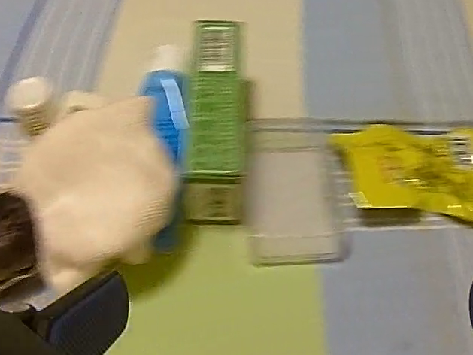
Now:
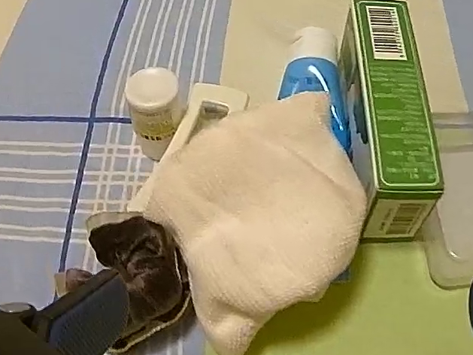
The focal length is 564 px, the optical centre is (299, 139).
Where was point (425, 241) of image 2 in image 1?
[244, 224]
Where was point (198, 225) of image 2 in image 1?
[47, 197]
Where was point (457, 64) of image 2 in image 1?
[303, 77]
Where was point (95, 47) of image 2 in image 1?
[1, 60]
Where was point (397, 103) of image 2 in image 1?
[214, 106]
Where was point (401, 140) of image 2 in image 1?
[213, 136]
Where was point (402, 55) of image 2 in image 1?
[228, 67]
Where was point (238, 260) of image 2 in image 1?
[69, 224]
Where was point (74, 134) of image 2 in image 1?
out of view
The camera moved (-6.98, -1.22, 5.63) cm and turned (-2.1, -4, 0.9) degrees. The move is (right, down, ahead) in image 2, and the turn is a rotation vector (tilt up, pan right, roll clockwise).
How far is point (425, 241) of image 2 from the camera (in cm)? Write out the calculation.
In image 1: (244, 224)
Lens distortion: small
Corrected for the turn = (244, 224) rotated by (2.1, 4, -0.9) degrees = (285, 203)
Parallax in x = 285 - 425 = -140 px
Pixels from centre = 285 - 299 = -14 px
Depth = (focal length * move right - pixels from centre * move ahead) / parallax = (564 * (-6.98) - (-14) * 5.63) / (-140) = (-3936.72 - (-78.82)) / (-140) = -3857.9 / (-140) = 27.6 cm
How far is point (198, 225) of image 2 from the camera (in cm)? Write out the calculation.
In image 1: (47, 197)
Lens distortion: too large to triangulate
Estimated depth: about 21.9 cm
